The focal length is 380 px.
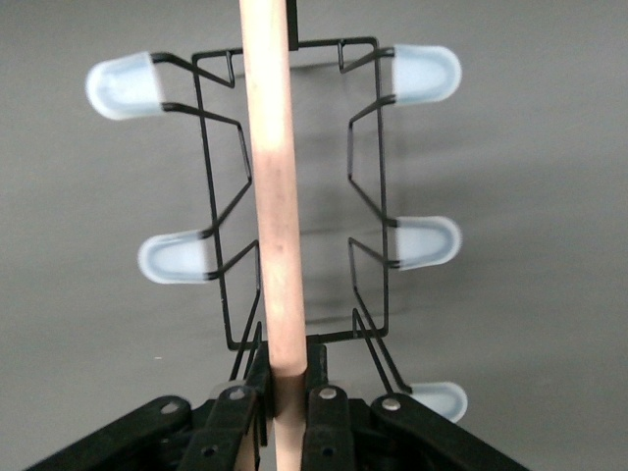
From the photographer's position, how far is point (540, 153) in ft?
1.059

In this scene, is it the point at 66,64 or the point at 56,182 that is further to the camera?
the point at 56,182

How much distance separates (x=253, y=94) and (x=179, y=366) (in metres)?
0.355

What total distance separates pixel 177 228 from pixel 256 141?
262 mm

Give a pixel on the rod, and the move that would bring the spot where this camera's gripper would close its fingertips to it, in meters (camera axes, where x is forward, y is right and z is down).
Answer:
(273, 196), offset (-0.043, -0.004, -0.076)

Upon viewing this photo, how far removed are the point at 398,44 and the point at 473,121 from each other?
8.8 centimetres

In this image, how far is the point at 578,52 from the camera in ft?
0.988

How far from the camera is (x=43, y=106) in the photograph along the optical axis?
1.080 feet

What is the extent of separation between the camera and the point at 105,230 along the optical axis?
358mm

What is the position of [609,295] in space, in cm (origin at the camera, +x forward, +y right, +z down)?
(35.5, 27.6, 5.3)

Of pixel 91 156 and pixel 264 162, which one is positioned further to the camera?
pixel 91 156

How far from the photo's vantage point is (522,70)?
306 millimetres

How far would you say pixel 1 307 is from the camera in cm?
38.5

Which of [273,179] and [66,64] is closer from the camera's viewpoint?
[273,179]

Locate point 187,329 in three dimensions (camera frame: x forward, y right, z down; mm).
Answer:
(383, -130, 90)

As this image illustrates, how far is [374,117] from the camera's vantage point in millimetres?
321

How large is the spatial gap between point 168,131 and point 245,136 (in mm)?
69

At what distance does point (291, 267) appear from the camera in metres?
0.127
